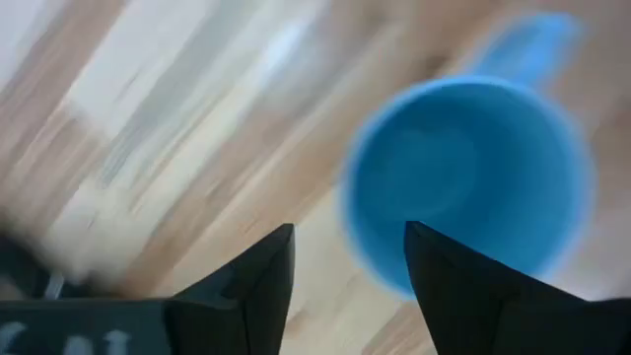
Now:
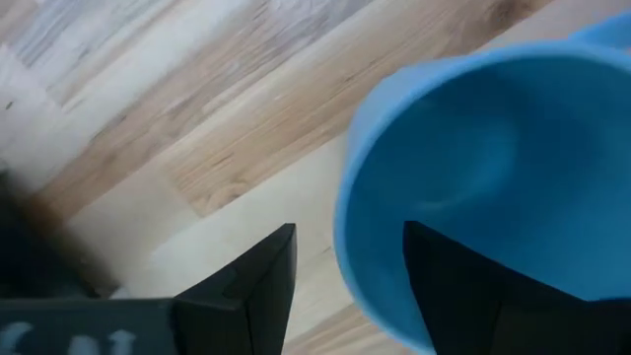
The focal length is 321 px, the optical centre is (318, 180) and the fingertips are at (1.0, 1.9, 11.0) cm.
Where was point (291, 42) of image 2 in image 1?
[288, 125]
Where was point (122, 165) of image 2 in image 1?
[180, 244]
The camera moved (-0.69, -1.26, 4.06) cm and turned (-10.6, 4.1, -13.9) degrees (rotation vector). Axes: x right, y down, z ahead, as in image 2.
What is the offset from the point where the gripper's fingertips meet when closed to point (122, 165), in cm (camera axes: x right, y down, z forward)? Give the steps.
Same point in image 1: (180, 244)
Lens distortion: small
Without the rotation = (180, 244) rotated by (10.6, -4.1, 13.9) degrees = (149, 147)
Disparity in x = 149 - 122 = 27 px
Pixels from centre = 149 - 318 = -169 px
Depth = (focal length * move right - pixels from centre * move ahead) / disparity = (321 * (-0.69) - (-169) * 4.06) / 27 = (-221.49 - (-686.14)) / 27 = 464.65 / 27 = 17.2 cm
Right of the camera = (x - centre x) * depth / focal length = (122 - 318) * 17.2 / 321 = -10.5 cm
Down from the camera = (y - centre y) * depth / focal length = (165 - 180) * 17.2 / 321 = -0.8 cm
From the fingertips = (right, down, depth) - fingertips = (-10.5, -0.8, 17.2) - (1.0, 1.9, 11.0) = (-11.5, -2.7, 6.2) cm
If I closed now, would that point be between the fingertips? no
